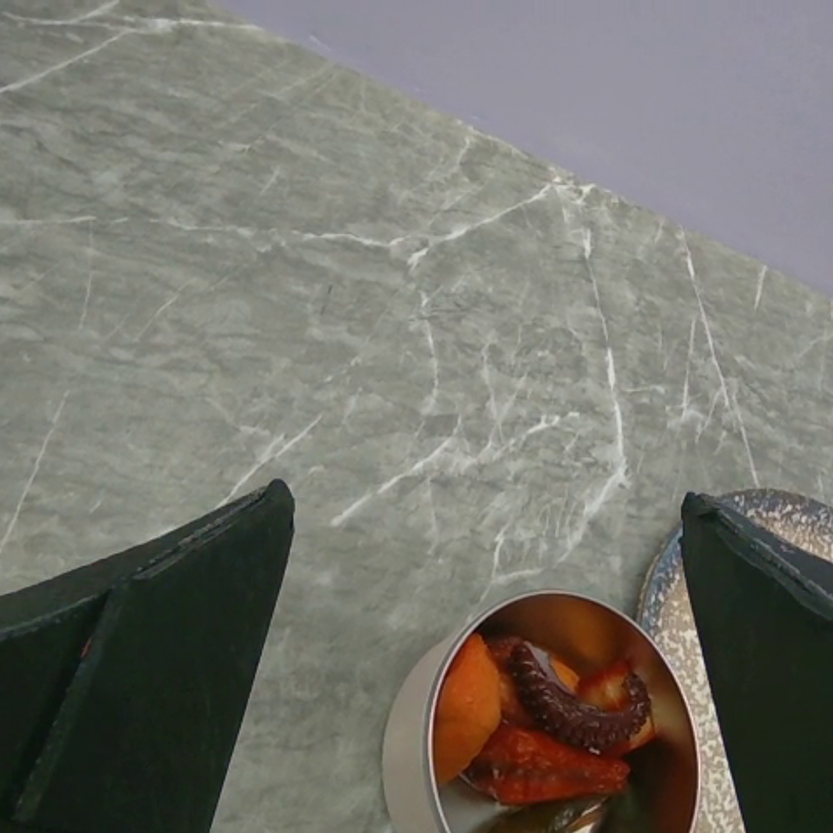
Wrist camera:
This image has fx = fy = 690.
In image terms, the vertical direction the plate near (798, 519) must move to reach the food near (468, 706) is down.
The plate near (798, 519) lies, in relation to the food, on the right side of it in the image.
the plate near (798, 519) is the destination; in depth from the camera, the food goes farther
